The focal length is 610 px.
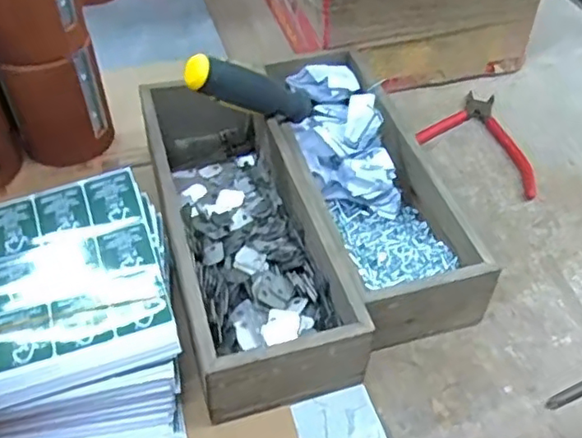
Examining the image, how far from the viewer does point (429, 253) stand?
1.473ft

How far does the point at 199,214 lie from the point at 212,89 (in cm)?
9.8

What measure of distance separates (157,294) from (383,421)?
165mm

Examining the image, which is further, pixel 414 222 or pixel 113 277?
pixel 414 222

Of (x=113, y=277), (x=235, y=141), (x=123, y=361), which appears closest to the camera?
(x=123, y=361)

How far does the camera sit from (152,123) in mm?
494

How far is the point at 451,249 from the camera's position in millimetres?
446

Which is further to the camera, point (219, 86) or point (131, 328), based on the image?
point (219, 86)

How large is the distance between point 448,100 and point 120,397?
0.440 meters

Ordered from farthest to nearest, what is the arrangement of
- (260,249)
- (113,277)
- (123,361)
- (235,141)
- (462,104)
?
(462,104) → (235,141) → (260,249) → (113,277) → (123,361)

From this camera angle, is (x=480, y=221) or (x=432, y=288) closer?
(x=432, y=288)

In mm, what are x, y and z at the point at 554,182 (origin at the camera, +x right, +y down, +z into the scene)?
(236, -33, 549)

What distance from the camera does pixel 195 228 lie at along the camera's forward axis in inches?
17.95

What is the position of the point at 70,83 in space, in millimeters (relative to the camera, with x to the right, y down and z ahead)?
(-179, -110, 497)

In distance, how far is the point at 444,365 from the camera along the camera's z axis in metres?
0.420

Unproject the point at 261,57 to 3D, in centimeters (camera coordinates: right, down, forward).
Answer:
(-3.4, -19.0, 71.9)

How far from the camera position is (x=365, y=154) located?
497 mm

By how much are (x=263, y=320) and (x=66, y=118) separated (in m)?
0.262

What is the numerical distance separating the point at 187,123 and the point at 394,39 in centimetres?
21.8

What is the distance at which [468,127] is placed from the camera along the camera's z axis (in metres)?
0.597

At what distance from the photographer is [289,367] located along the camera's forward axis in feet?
1.150

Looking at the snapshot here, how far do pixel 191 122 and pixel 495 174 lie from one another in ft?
0.926

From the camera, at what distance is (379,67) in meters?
0.607
